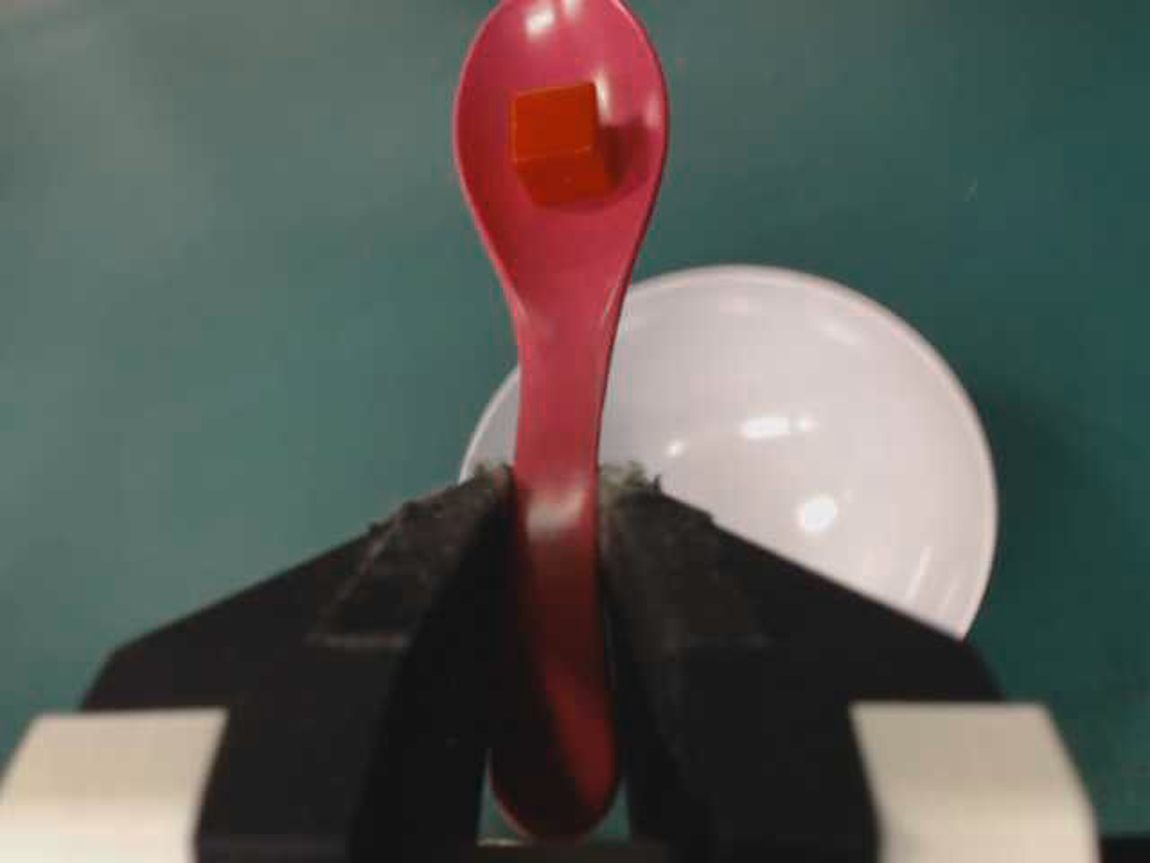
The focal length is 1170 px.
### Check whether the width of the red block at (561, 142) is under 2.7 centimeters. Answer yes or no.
Yes

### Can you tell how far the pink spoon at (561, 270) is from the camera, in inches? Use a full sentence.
Seen from the camera, the pink spoon at (561, 270) lies at a depth of 6.5 inches.

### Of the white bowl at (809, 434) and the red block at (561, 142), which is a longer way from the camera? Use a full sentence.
Of the white bowl at (809, 434) and the red block at (561, 142), the one with the larger depth is the white bowl.

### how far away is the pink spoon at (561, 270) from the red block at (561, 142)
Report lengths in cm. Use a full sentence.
The distance separating the red block at (561, 142) and the pink spoon at (561, 270) is roughly 1.8 centimeters.

